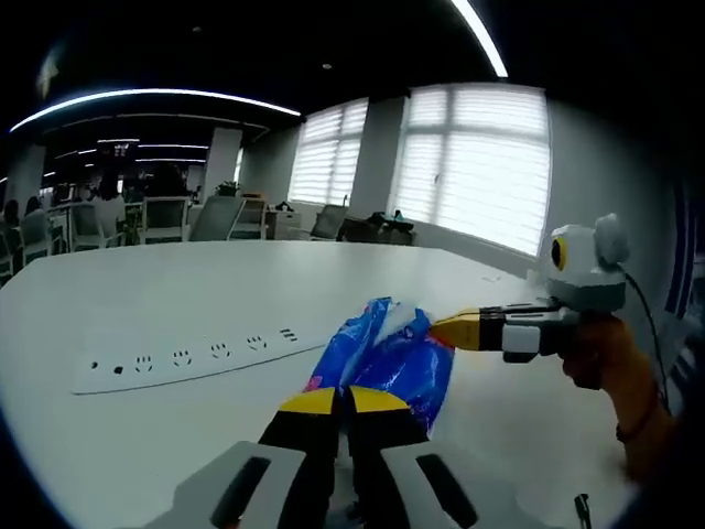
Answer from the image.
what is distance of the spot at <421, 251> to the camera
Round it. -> 134 cm.
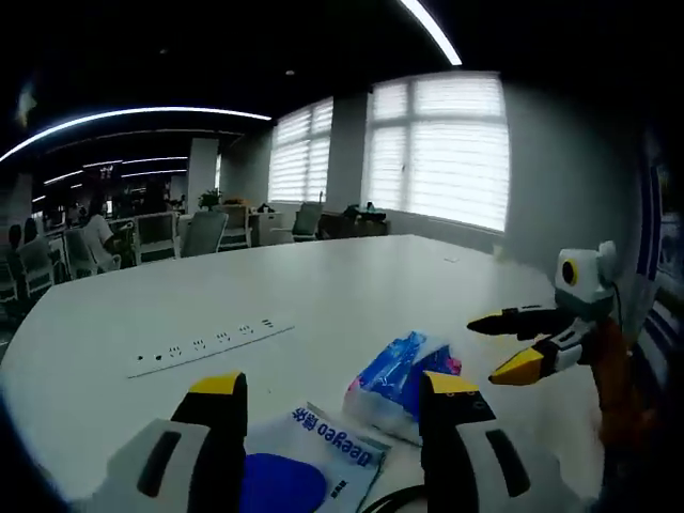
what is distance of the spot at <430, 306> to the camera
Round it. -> 50 cm.
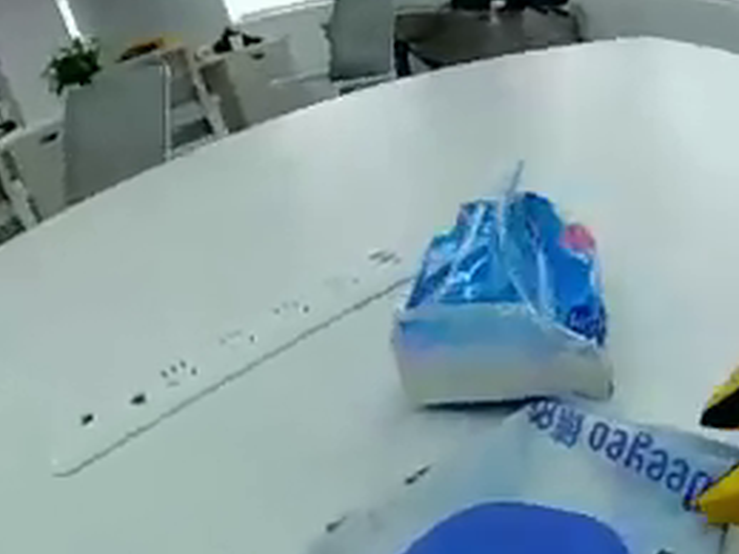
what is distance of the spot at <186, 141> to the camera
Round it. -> 276 cm.
